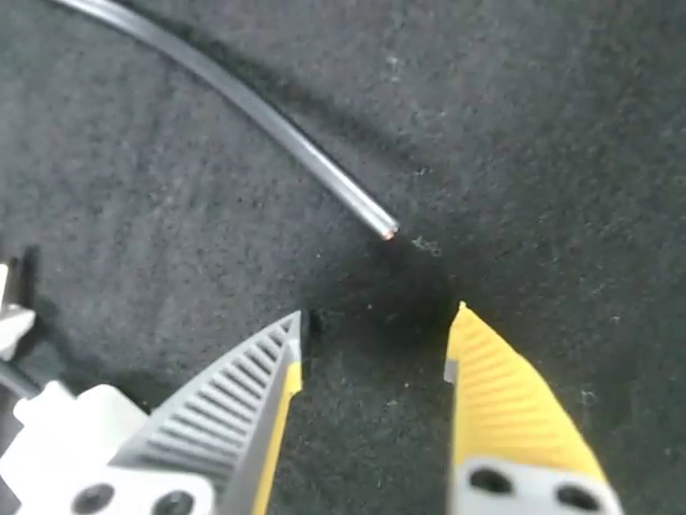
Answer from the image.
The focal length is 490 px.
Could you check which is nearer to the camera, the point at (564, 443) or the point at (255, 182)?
That would be the point at (564, 443).
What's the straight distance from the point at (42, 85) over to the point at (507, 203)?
Estimated: 10.4 centimetres.
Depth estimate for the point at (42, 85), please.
10.1 centimetres.
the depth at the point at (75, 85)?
Maybe 10.1 centimetres.
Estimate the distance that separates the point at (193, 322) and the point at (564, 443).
roughly 8.4 centimetres
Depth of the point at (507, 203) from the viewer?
Roughly 11.2 centimetres from the viewpoint.
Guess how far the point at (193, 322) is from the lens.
About 12.1 centimetres.
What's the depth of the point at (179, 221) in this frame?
Roughly 11.2 centimetres from the viewpoint.
